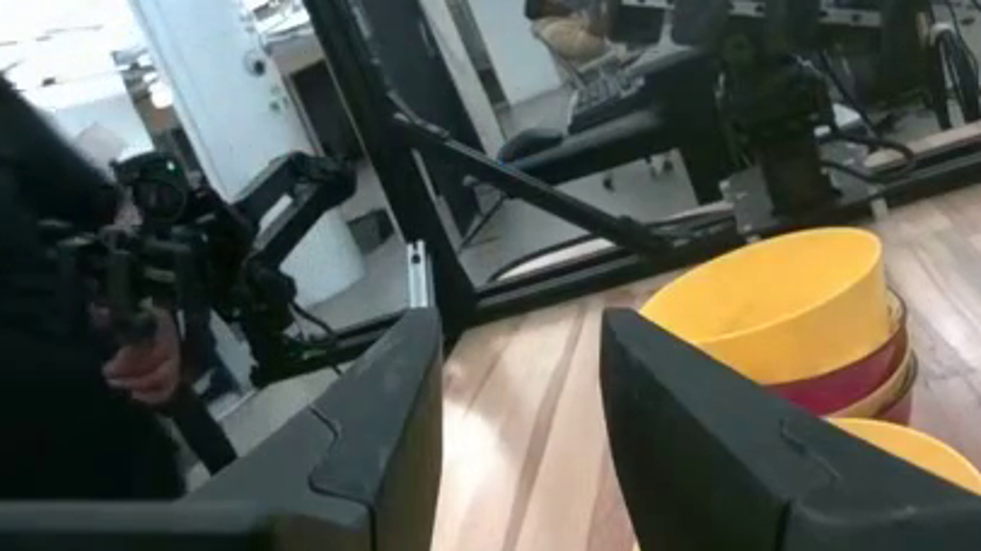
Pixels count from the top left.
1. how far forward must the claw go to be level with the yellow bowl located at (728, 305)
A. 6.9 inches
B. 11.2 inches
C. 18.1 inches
B
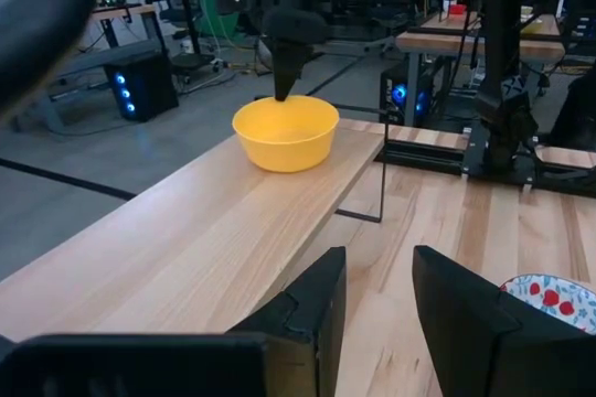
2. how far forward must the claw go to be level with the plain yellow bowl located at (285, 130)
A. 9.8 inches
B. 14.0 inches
B
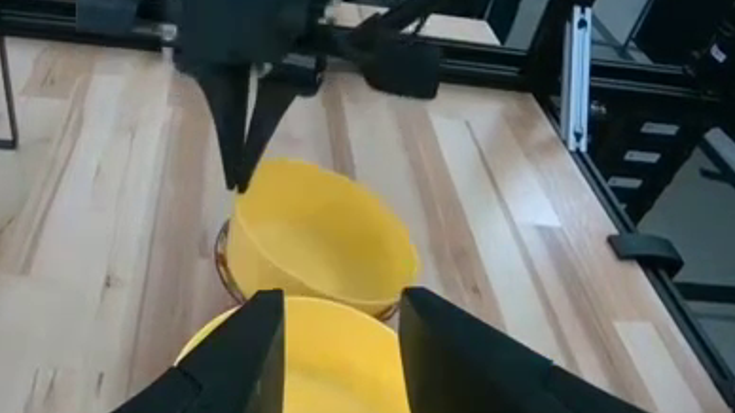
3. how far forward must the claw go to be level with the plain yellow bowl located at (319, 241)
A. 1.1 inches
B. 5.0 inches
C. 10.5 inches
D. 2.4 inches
C
